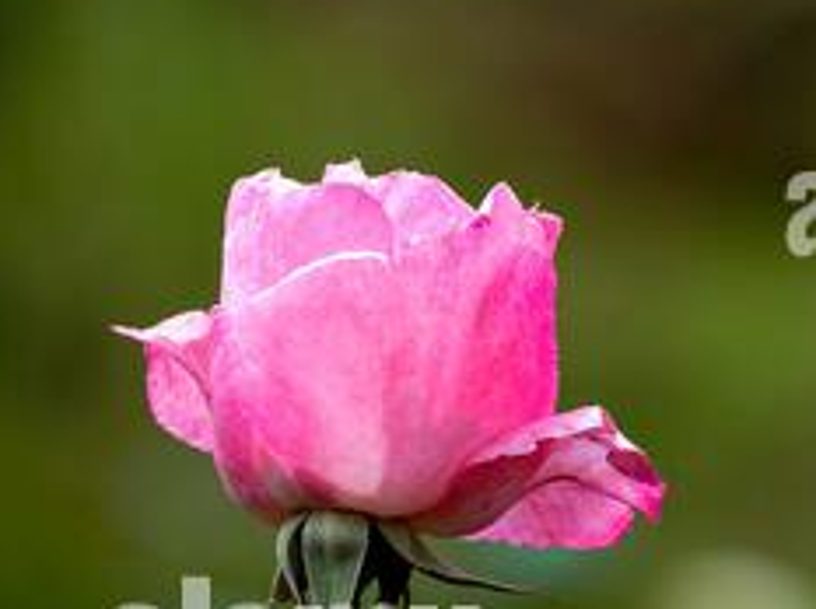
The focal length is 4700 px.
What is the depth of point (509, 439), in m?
0.74
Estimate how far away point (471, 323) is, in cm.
72.2
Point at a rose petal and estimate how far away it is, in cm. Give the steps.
Location: (474, 341)
Edges: (436, 502), (499, 215)
Size in pixels = √((499 − 436)² + (502 − 215)²) = 294 px
Real size ≈ 4.6 cm
Depth = focal length × real size / size in pixels = 4700 × 4.6 / 294 = 73.5 cm
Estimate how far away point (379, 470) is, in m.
0.74
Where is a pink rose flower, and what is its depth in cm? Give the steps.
Location: (397, 365)
Edges: (222, 288), (663, 491)
Size in pixels = √((663 − 222)² + (491 − 288)²) = 485 px
Real size ≈ 7.6 cm
Depth = focal length × real size / size in pixels = 4700 × 7.6 / 485 = 73.6 cm
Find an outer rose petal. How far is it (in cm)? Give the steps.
Location: (313, 393)
Edges: (306, 505), (323, 260)
Size in pixels = √((323 − 306)² + (505 − 260)²) = 246 px
Real size ≈ 3.8 cm
Depth = focal length × real size / size in pixels = 4700 × 3.8 / 246 = 72.6 cm
